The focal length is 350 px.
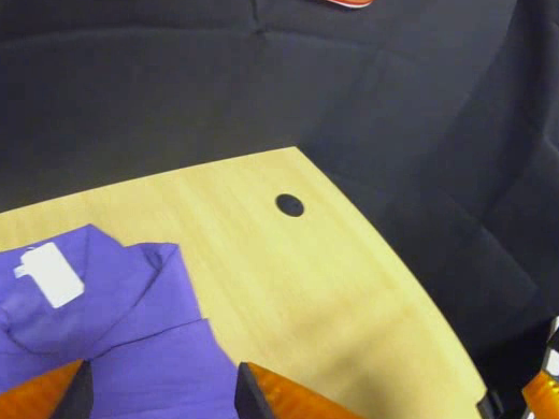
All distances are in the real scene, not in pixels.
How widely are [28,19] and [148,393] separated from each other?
427mm

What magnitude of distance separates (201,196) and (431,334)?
514 mm

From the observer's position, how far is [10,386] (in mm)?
235

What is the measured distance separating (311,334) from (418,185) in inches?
18.57

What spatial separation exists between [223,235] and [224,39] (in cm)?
31.9

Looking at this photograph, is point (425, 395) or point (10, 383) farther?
point (425, 395)

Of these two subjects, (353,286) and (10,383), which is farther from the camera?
(353,286)

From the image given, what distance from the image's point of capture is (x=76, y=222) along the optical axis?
43.0 cm

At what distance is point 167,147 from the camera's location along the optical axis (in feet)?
1.608

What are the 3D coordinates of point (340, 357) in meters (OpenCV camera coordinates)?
(0.101, 0.230, 0.449)

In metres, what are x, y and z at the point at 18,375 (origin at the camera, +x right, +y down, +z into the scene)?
(-0.267, 0.207, 0.249)

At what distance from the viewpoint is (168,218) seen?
50.0 centimetres

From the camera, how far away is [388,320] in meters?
0.547

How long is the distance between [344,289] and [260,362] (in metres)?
0.202

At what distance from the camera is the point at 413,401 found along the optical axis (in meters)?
0.460

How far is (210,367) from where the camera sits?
34.6cm

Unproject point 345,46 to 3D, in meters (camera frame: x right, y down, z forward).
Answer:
(0.110, -0.251, 0.425)

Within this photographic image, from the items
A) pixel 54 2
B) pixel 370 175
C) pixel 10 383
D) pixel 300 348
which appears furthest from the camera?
pixel 370 175

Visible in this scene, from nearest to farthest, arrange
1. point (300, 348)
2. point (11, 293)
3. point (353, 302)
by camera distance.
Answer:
point (11, 293) → point (300, 348) → point (353, 302)

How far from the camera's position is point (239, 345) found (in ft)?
1.316

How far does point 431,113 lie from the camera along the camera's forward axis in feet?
1.843

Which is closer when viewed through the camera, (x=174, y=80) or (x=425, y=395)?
(x=174, y=80)

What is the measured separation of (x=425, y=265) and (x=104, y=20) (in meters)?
1.049
